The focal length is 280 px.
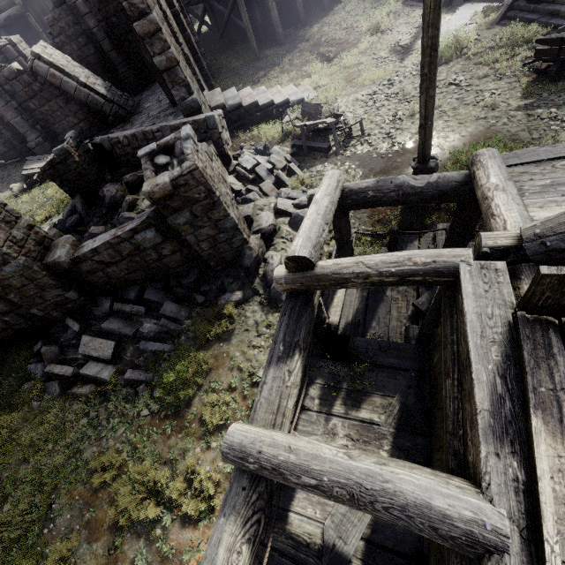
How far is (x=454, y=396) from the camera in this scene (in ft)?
8.55

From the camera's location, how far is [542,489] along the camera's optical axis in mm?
1664

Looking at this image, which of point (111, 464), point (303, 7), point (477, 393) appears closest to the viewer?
point (477, 393)

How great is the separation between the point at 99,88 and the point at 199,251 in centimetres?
1531

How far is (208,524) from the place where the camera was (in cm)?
493

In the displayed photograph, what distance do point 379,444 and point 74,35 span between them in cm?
2647

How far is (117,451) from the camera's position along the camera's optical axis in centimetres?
596

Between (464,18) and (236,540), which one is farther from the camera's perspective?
(464,18)

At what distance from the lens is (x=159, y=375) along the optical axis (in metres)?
6.80

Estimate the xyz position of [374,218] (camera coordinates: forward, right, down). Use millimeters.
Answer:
(8102, 2646, -1836)

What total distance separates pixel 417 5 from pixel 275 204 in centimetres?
1748

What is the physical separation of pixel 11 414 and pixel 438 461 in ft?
30.0

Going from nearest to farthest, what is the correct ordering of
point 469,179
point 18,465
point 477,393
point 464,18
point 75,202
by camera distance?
point 477,393, point 469,179, point 18,465, point 75,202, point 464,18

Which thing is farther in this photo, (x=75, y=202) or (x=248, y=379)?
(x=75, y=202)

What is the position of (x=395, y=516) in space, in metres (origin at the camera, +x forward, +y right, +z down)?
(2.07, 0.83, 1.71)

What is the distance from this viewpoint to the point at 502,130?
8.46m

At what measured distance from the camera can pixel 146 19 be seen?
9.07m

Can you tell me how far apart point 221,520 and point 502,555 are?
254 cm

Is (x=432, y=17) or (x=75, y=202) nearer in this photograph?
(x=432, y=17)

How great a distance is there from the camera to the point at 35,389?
7.26 metres

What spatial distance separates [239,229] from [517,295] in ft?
19.2

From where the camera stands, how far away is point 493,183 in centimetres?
357

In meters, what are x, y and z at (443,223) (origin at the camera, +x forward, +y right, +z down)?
(6.96, 3.97, -1.45)
